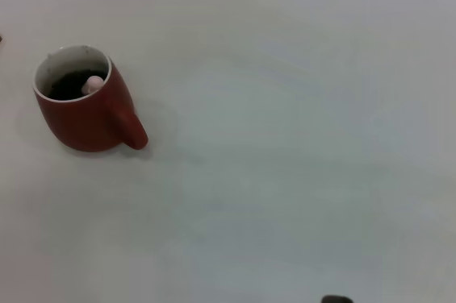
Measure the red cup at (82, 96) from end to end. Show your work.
True size ≈ 12.0 cm
Opposite edges: (62, 48), (106, 150)
Size in pixels = √((106 - 62)² + (150 - 48)²) = 111 px
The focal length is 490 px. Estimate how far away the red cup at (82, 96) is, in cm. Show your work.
Depth = focal length · true size / size in pixels = 490 · 12.0 / 111 = 53.0 cm
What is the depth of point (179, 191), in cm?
54.9
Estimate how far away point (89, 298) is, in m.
0.49
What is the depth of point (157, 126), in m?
0.59
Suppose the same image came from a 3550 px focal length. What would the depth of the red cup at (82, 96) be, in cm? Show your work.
Depth = focal length · true size / size in pixels = 3550 · 12.0 / 111 = 383.8 cm
